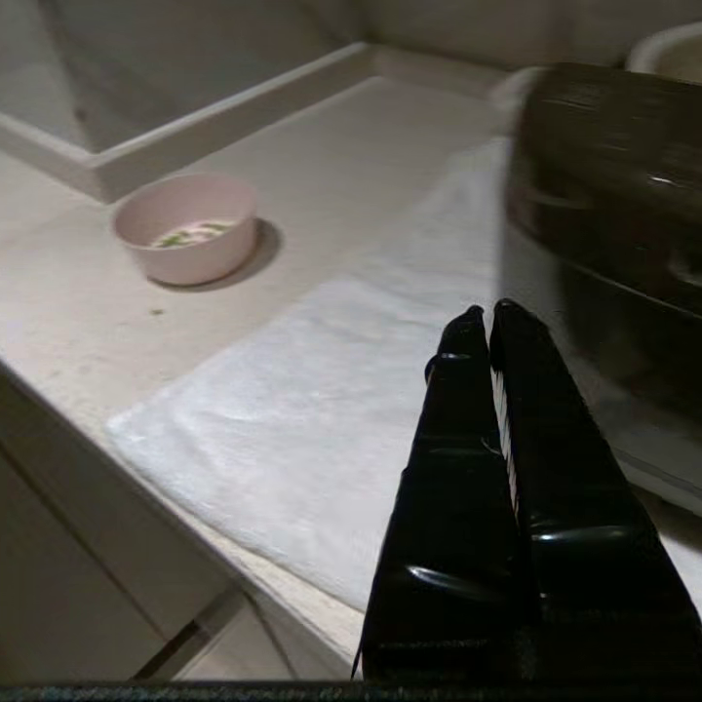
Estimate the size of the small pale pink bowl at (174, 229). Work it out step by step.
Physical size ~ 12.2 cm
Edges: (113, 231), (257, 227)
Apparent size = sqrt((257 - 113)**2 + (231 - 227)**2) = 144 px
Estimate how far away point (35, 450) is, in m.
0.728
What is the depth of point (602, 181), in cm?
23.8
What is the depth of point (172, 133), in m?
0.678
